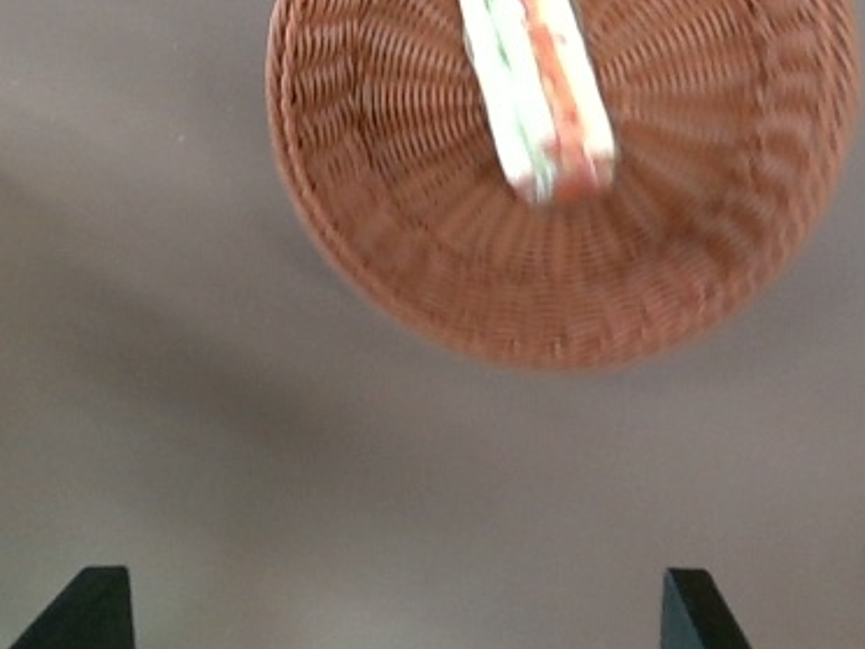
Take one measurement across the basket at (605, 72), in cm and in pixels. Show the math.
Physical size ≈ 29.2 cm
Edges: (268, 72), (856, 72)
Size in the image = 856 - 268 = 588 px
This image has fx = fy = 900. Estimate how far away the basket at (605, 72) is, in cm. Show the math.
Distance from the camera = focal length · physical size / size in the image = 900 · 29.2 / 588 = 44.7 cm
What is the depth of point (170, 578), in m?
0.64
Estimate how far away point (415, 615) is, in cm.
63.1
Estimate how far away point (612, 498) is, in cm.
58.6
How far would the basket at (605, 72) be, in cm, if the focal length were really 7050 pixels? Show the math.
Distance from the camera = focal length · physical size / size in the image = 7050 · 29.2 / 588 = 350.1 cm
